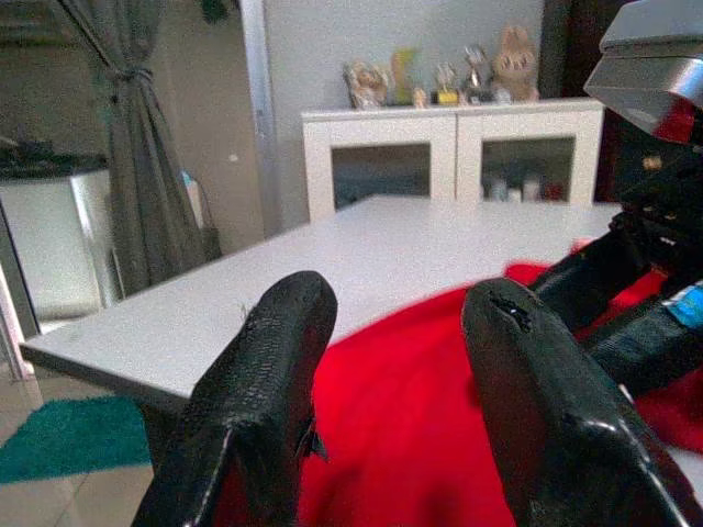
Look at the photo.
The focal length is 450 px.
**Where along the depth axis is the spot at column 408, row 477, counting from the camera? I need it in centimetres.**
~18.9 cm.

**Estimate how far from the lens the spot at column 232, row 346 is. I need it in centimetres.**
~7.0 cm.

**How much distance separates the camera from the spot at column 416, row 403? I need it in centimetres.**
~23.0 cm.

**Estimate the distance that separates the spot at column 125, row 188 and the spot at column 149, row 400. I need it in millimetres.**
~1128 mm.

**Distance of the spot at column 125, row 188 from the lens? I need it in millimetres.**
~1235 mm.

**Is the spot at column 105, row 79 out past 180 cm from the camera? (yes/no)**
No.

